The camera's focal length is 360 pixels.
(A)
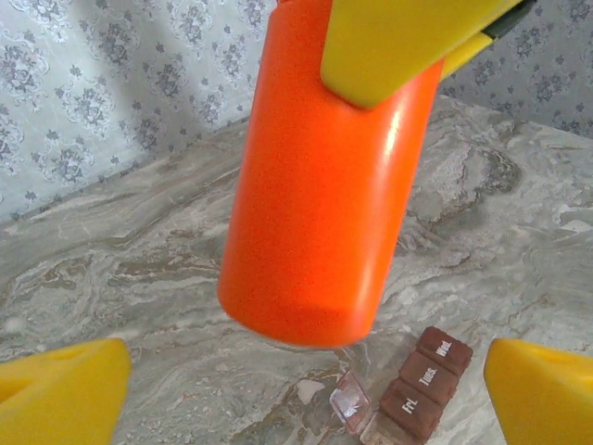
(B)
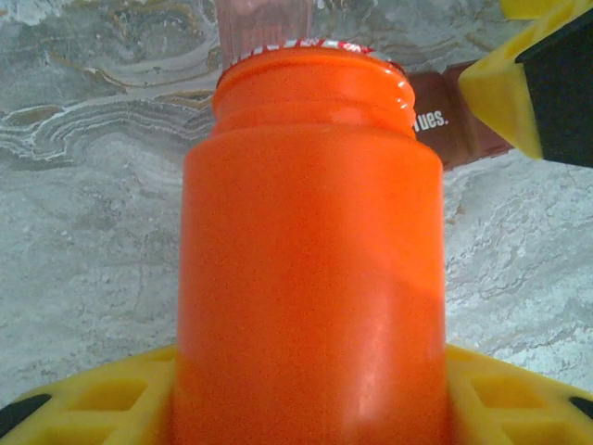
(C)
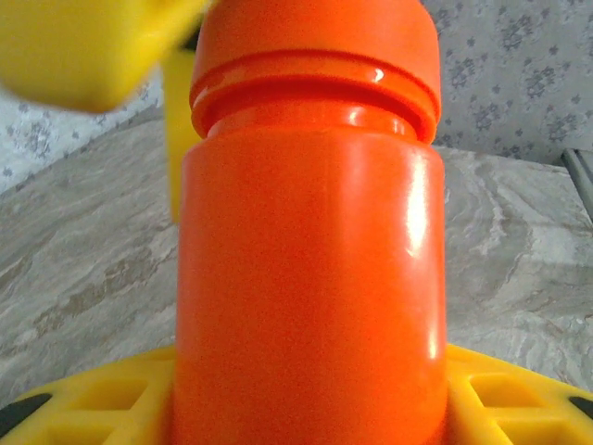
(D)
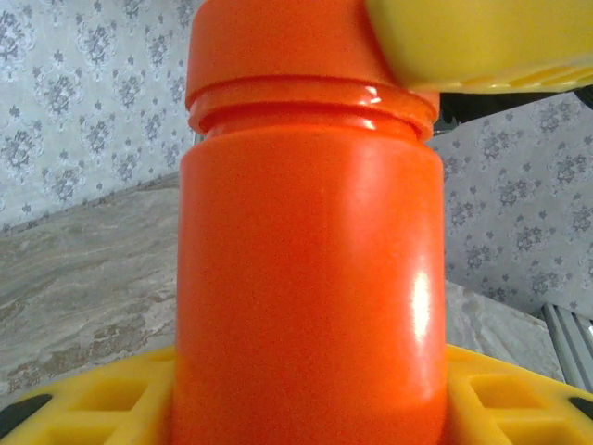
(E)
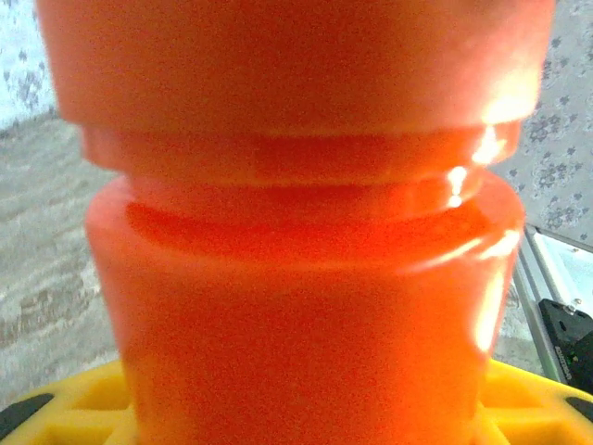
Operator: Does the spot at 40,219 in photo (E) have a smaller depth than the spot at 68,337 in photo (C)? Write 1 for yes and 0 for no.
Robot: 0
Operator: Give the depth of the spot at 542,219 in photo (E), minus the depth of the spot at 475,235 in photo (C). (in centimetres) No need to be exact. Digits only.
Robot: 23
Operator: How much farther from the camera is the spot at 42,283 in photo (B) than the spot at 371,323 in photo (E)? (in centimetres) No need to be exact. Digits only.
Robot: 7
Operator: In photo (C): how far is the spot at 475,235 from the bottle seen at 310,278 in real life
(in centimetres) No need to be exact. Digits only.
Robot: 42
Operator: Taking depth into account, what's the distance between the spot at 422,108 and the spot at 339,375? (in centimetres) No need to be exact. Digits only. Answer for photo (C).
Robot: 5
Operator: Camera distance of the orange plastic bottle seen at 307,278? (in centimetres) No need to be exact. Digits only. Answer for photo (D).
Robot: 5
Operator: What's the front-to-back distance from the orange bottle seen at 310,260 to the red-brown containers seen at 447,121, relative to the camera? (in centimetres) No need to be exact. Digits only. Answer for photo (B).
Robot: 8
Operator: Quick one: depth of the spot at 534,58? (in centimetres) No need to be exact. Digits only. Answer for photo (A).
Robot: 62
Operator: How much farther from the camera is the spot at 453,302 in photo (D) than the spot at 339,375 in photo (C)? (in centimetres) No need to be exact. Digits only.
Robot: 52
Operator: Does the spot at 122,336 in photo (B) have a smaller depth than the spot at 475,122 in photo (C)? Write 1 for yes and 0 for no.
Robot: 1
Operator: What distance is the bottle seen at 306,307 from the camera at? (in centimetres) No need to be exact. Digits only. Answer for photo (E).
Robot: 4
